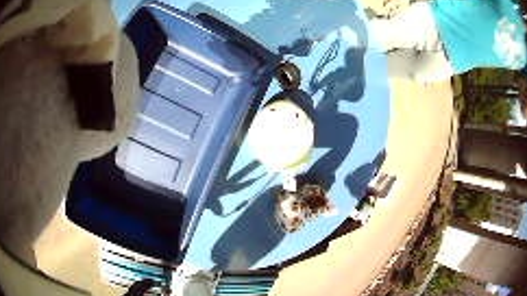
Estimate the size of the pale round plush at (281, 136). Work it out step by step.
Actual size ≈ 12.1 cm
Opposite edges: (266, 105), (295, 163)
Size in pixels = √((295 - 266)² + (163 - 105)²) = 65 px
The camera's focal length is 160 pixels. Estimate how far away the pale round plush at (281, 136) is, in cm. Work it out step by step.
Distance = focal length · actual size / size in pixels = 160 · 12.1 / 65 = 29.8 cm
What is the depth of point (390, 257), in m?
3.11
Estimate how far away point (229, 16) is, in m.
0.31
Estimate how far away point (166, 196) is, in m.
0.30
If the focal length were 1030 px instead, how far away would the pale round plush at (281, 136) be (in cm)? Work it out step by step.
Distance = focal length · actual size / size in pixels = 1030 · 12.1 / 65 = 191.7 cm
